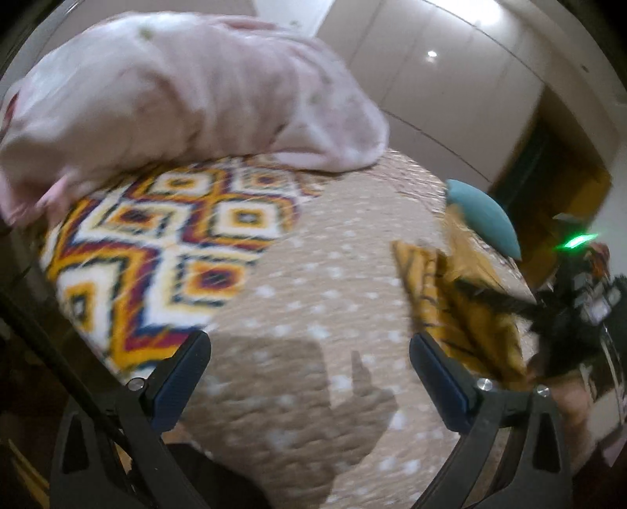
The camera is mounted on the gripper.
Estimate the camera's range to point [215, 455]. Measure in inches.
about 4.2 inches
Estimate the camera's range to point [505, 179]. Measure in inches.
about 88.7 inches
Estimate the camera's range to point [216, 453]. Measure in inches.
about 4.3 inches
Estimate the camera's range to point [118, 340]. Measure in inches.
about 5.1 inches
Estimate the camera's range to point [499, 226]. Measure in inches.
about 29.2 inches
